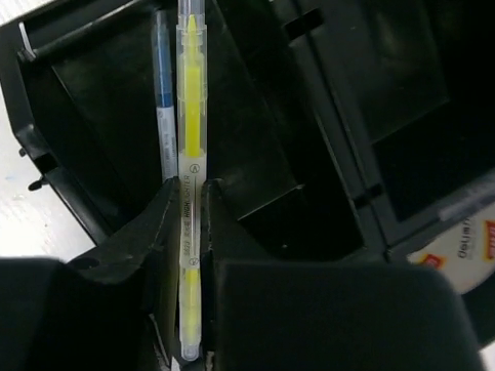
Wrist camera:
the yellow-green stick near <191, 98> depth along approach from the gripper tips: 1.6 cm.
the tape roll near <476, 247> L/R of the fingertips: Right.
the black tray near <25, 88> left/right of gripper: Left.
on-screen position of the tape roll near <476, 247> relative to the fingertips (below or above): Below.
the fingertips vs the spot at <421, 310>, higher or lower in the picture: Higher.
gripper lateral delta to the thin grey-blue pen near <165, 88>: Left: 1.9 cm.
